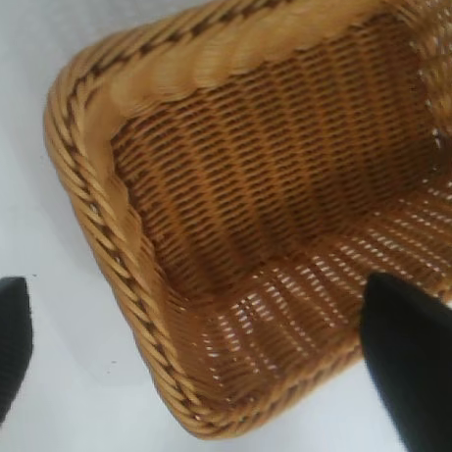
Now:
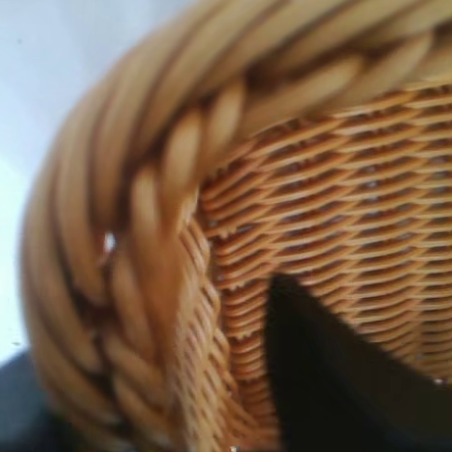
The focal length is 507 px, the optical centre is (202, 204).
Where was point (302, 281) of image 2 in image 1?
[182, 199]
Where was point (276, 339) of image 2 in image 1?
on the gripper
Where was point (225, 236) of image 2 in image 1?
[133, 180]
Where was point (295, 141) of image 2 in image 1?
[155, 125]
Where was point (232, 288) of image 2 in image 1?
[145, 209]
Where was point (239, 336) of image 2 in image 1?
[157, 239]
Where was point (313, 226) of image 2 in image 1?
[177, 168]
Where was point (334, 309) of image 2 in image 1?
[205, 214]
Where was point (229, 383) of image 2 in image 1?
[159, 269]
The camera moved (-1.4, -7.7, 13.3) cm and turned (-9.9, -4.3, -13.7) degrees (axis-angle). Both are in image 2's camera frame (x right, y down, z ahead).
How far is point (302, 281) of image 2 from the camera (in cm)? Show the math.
In image 1: (182, 199)
Lens distortion: small
Without the rotation = (182, 199) rotated by (9.9, 4.3, 13.7) degrees = (232, 111)
Parallax in y = 111 − 281 = -170 px
Pixels from centre = 111 − 204 = -93 px
Depth = (focal length × move down − pixels from centre × move ahead) / parallax = (507 × (-7.7) − (-93) × 13.3) / (-170) = (-3903.9 − (-1236.9)) / (-170) = -2667 / (-170) = 15.7 cm
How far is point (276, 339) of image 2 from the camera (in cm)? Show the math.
In image 1: it moves with the camera, so can't triangulate
Estimated depth ≈ 10.9 cm
